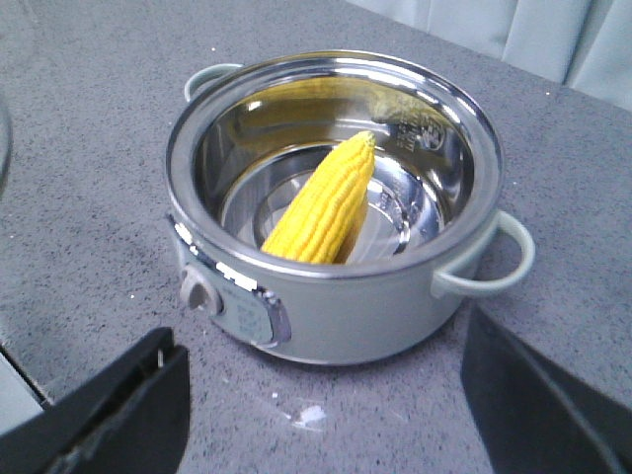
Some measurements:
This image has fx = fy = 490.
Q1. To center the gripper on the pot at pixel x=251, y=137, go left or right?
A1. Left, judging by the image.

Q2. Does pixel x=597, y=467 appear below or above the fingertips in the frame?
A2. In the frame, pixel x=597, y=467 is below the fingertips.

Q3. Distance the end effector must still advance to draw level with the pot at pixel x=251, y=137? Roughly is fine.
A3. About 0.33 meters.

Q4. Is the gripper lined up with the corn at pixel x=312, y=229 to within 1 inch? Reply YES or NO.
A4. NO

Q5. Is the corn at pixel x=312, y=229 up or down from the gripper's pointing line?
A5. Move down.

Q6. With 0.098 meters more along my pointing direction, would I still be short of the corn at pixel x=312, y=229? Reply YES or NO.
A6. YES

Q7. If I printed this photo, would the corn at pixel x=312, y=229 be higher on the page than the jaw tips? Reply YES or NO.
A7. YES.

